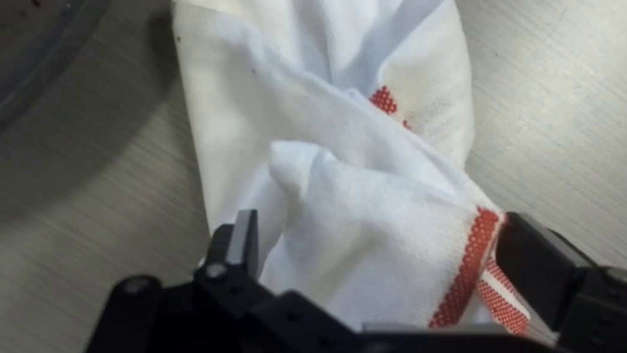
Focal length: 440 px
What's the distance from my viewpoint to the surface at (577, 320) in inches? ~3.6 in.
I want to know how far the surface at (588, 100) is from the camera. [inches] ~8.1 in.
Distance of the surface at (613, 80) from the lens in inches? ~8.0 in.
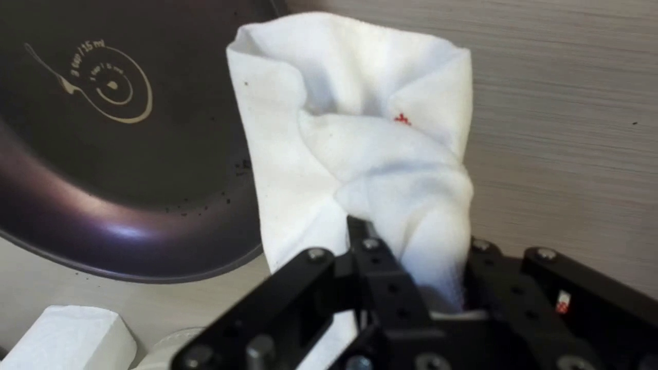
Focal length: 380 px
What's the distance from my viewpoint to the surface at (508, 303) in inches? ~3.7 in.
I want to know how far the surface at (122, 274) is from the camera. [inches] ~12.7 in.
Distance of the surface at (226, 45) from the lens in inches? ~9.7 in.
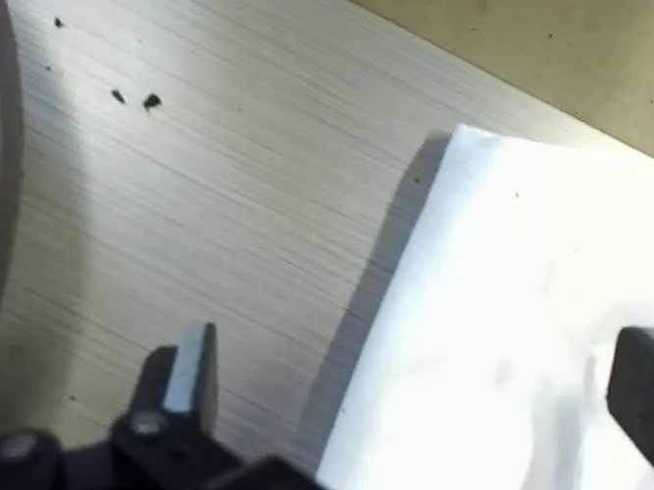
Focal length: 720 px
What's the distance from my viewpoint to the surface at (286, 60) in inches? ~10.0 in.
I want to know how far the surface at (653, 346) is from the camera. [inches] ~6.0 in.
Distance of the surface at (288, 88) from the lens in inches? ~9.9 in.
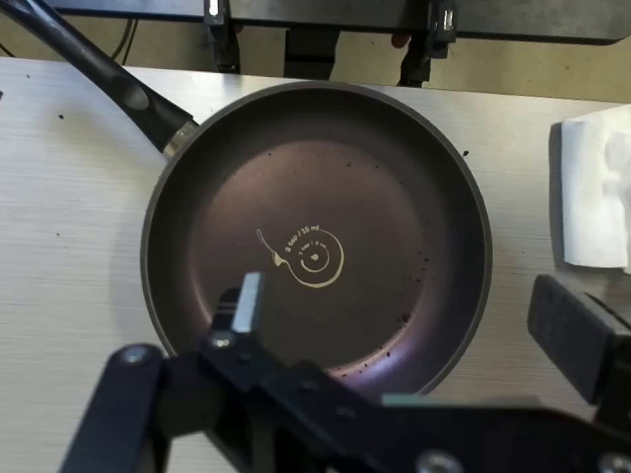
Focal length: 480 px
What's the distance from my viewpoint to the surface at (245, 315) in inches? ~5.0 in.
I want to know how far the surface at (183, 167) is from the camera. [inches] ~17.8 in.
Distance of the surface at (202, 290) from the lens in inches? ~18.9 in.
